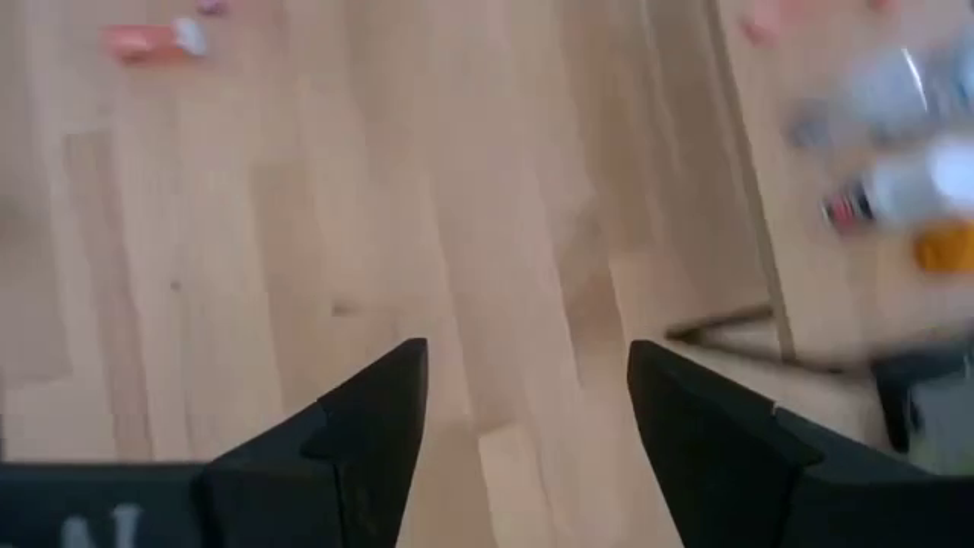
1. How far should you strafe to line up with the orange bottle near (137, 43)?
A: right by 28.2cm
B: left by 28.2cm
B: left by 28.2cm
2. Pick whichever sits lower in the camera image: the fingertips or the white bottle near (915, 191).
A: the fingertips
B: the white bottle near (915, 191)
A: the fingertips
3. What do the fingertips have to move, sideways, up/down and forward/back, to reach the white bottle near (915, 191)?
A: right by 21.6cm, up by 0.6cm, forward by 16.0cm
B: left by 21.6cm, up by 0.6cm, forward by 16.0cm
A: right by 21.6cm, up by 0.6cm, forward by 16.0cm
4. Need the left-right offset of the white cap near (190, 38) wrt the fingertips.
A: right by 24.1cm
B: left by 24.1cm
B: left by 24.1cm
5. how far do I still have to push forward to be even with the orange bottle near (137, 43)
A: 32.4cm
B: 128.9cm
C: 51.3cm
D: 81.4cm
A: 32.4cm
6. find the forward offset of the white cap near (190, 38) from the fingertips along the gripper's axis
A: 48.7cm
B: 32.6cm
B: 32.6cm
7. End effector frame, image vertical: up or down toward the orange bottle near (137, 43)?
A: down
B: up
B: up
